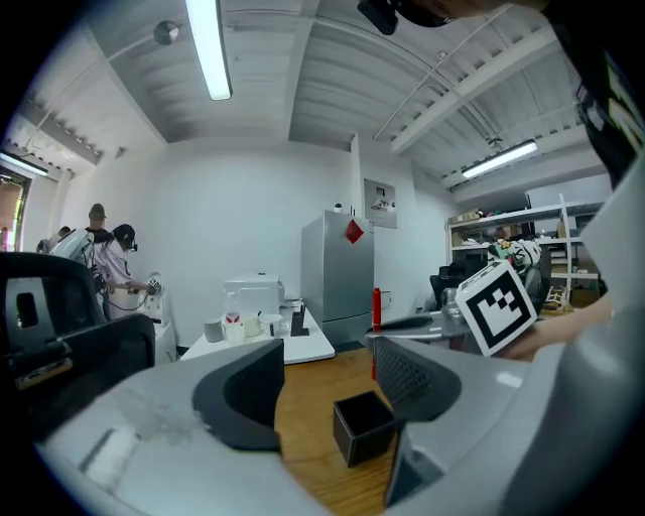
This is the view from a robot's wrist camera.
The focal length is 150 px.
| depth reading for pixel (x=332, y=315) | 3.4 ft |
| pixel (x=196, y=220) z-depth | 4.0 ft |
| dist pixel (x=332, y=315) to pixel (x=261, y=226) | 3.5 ft |
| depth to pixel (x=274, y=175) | 4.8 ft |
